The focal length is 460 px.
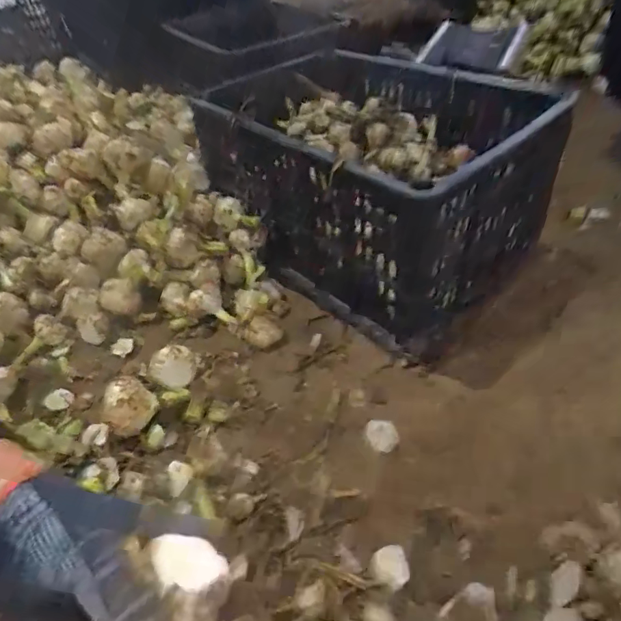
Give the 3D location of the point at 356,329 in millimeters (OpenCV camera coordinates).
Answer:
(61, 25, 612)

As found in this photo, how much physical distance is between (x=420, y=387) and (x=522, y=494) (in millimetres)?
152

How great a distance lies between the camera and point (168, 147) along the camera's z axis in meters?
0.77

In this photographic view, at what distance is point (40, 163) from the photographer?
727mm

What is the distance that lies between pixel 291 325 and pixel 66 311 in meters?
0.32

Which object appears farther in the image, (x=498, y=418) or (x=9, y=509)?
(x=498, y=418)

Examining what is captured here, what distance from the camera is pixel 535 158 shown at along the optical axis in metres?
0.54

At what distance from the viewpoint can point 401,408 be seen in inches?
20.86

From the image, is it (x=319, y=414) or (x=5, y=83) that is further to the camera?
(x=5, y=83)

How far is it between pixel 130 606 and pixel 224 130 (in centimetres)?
55.9

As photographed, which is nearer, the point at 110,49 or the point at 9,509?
the point at 9,509

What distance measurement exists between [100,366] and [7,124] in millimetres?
427

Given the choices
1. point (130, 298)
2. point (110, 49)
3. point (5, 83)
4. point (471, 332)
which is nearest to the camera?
point (471, 332)

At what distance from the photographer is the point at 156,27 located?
1.02 m

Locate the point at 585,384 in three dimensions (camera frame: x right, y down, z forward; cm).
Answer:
(31.4, 8.4, 52.9)

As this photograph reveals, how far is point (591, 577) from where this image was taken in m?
0.37

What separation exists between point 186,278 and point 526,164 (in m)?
0.46

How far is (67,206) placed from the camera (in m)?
0.73

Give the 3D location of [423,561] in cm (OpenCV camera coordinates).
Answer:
(10.2, 22.8, 41.9)

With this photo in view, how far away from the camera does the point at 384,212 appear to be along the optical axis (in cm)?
52.7

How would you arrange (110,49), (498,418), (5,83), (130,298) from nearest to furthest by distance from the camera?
(498,418), (130,298), (5,83), (110,49)

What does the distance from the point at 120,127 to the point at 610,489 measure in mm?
886

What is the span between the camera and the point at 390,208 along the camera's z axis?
1.710 ft
